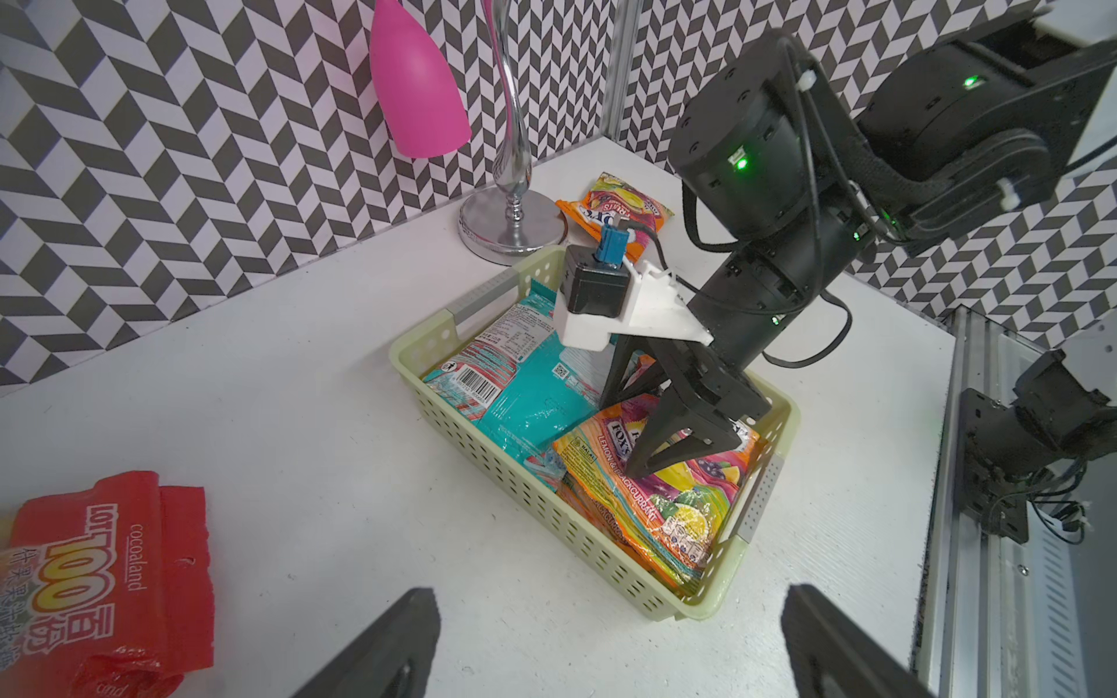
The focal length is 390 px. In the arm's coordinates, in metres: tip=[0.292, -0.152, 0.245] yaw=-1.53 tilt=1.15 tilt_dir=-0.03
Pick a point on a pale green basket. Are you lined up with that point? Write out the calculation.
Pale green basket: pixel (544, 502)
Spot straight below the gripper: (540, 668)
Gap right in the picture ≈ -0.005 m
Gap up in the picture ≈ 0.091 m
Picture right, in the arm's axes = (cos(yaw), sin(yaw)) = (cos(-1.53), sin(-1.53)) = (0.041, -0.999)
Picture up, in the arm's axes = (-sin(yaw), cos(yaw)) = (0.999, 0.041)
Move = gap right × picture right + gap up × picture up = -0.005 × (0.041, -0.999) + 0.091 × (0.999, 0.041) = (0.091, 0.009) m
Target = tip + move = (0.292, -0.152) + (0.091, 0.009) = (0.383, -0.143) m
Length of the move = √(0.091² + 0.009²) = 0.091 m
Lined up (within 0.02 m)? 0.091 ≥ 0.02, so no
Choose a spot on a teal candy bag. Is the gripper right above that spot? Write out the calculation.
Teal candy bag: pixel (531, 393)
Spot straight below the gripper: (540, 668)
Gap right in the picture ≈ -0.022 m
Gap up in the picture ≈ 0.174 m
Picture right, in the arm's axes = (cos(yaw), sin(yaw)) = (cos(-1.53), sin(-1.53)) = (0.041, -0.999)
Picture up, in the arm's axes = (-sin(yaw), cos(yaw)) = (0.999, 0.041)
Move = gap right × picture right + gap up × picture up = -0.022 × (0.041, -0.999) + 0.174 × (0.999, 0.041) = (0.173, 0.029) m
Target = tip + move = (0.292, -0.152) + (0.173, 0.029) = (0.465, -0.123) m
Length of the move = √(0.173² + 0.029²) = 0.175 m
Lined up (within 0.02 m)? 0.175 ≥ 0.02, so no
